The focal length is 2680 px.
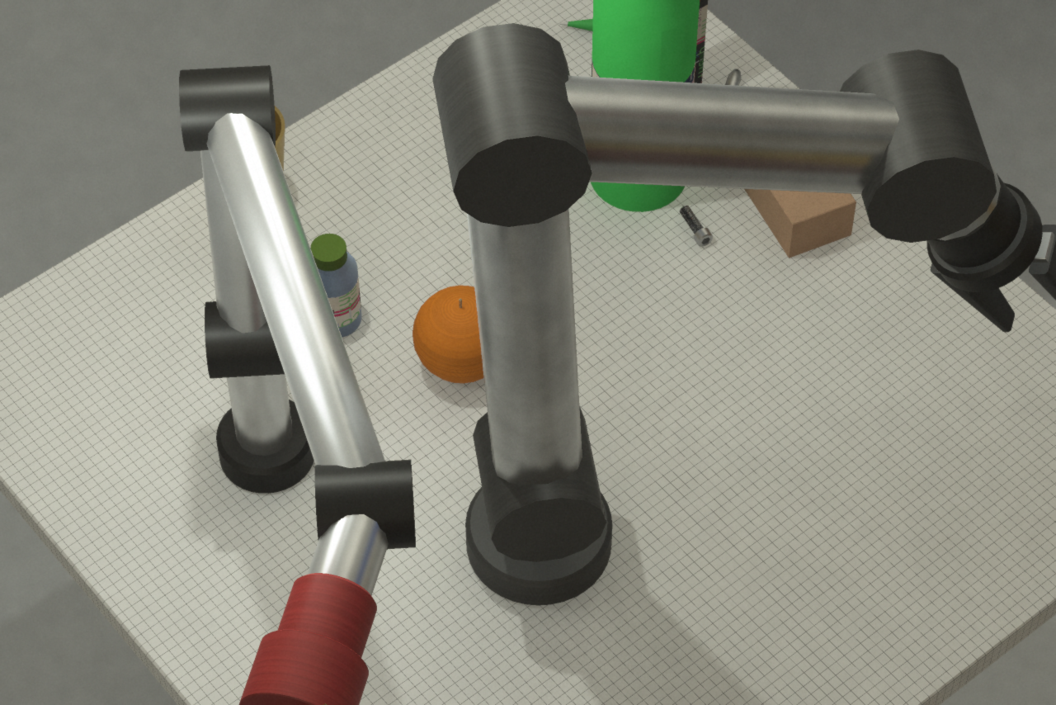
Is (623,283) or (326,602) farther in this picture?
(623,283)

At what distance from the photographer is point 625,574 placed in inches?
84.87

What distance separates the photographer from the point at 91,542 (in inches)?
85.61

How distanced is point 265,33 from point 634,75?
1.206m

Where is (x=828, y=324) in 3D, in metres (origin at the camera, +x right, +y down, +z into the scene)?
(0.258, -0.024, 2.301)

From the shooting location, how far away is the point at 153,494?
2.202m

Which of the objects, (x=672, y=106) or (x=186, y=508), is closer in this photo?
(x=672, y=106)

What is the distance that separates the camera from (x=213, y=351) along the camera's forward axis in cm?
206.0

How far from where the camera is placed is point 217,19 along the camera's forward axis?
3.364m

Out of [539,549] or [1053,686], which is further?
[1053,686]

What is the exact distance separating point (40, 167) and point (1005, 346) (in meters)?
1.382

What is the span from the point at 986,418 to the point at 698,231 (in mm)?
301

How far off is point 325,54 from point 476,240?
155.6 centimetres

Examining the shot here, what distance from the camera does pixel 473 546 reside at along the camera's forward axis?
83.96 inches

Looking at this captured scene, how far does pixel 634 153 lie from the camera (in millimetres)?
1743

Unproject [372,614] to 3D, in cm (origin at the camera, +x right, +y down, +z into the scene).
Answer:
(-10.4, 17.5, 178.8)

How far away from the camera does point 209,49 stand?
3334mm

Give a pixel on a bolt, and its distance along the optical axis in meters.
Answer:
[696, 227], 2.349 meters
